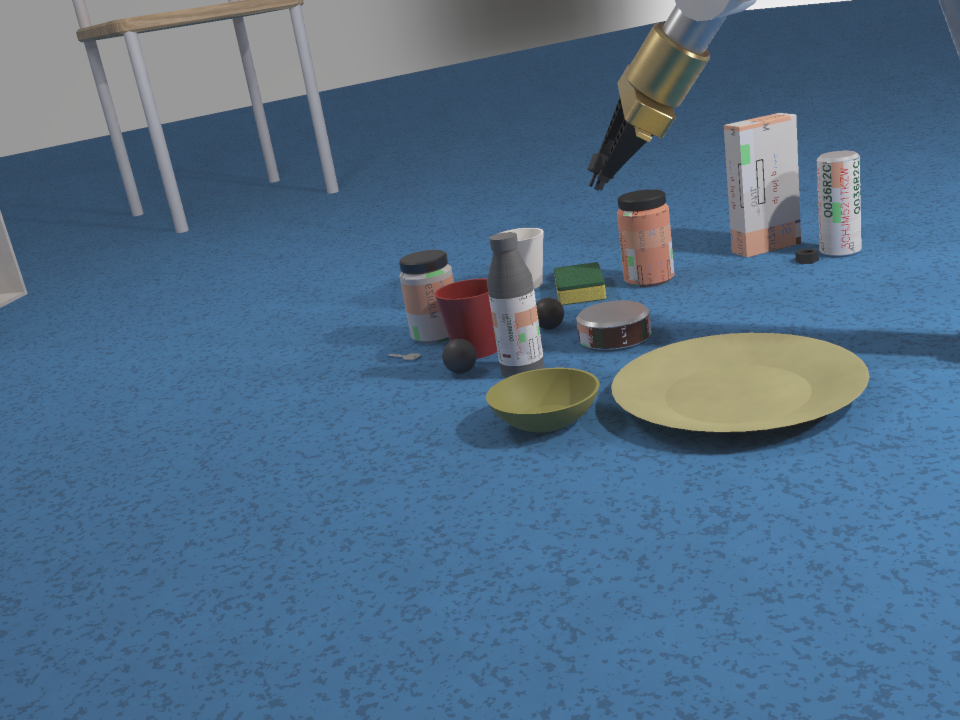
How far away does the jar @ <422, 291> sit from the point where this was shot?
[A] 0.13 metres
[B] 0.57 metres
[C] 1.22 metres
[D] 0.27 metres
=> C
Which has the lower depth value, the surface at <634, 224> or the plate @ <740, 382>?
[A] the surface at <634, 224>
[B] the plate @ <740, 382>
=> B
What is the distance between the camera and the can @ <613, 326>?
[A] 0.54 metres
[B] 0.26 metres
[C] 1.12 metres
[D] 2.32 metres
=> C
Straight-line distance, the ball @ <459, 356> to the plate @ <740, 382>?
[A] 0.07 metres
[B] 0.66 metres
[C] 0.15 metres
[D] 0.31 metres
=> D
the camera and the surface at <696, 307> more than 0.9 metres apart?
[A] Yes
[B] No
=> A
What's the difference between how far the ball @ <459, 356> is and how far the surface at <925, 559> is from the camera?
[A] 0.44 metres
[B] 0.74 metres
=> A
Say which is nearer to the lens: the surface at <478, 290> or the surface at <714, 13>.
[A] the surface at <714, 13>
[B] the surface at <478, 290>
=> A
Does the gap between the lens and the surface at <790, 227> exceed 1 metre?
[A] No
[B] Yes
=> B
